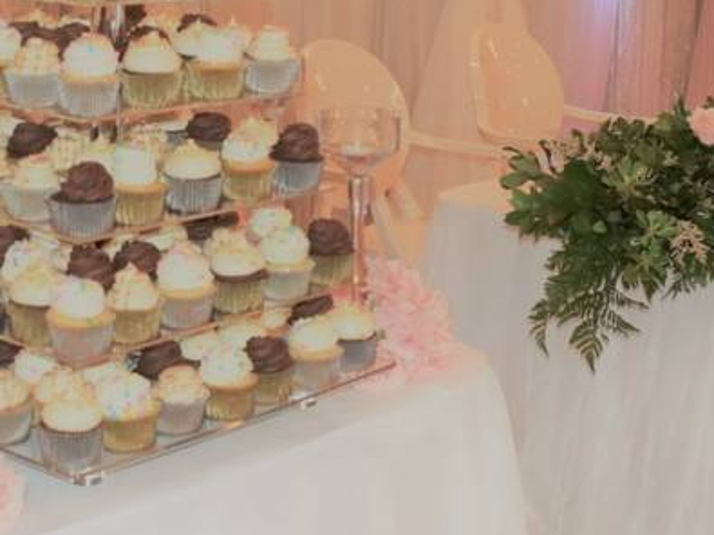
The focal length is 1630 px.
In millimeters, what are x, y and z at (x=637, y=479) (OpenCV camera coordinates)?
(517, 392, 3054)

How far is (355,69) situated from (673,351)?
1682mm

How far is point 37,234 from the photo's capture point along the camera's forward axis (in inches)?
75.7

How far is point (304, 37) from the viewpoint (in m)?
5.48

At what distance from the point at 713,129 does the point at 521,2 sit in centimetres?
328

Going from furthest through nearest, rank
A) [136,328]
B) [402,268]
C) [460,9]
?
1. [460,9]
2. [402,268]
3. [136,328]

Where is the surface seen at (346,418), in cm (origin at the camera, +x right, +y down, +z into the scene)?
(-1, 18, 202)

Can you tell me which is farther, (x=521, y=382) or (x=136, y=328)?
(x=521, y=382)

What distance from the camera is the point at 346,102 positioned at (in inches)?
170

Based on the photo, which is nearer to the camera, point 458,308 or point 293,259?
point 293,259

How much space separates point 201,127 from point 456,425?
51 cm

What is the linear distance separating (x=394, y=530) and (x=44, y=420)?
484mm

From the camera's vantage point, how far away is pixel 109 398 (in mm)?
1824

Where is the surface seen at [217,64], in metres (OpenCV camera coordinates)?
(-0.17, -0.25, 2.01)

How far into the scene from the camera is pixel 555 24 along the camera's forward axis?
663 centimetres

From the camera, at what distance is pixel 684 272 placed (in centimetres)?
284

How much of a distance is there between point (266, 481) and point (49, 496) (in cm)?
25

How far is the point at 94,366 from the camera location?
184cm

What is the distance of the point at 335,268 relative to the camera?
209 centimetres

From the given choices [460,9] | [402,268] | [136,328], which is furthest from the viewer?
[460,9]

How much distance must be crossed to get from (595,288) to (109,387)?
134 cm

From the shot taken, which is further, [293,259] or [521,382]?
[521,382]

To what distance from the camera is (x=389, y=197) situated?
15.7ft
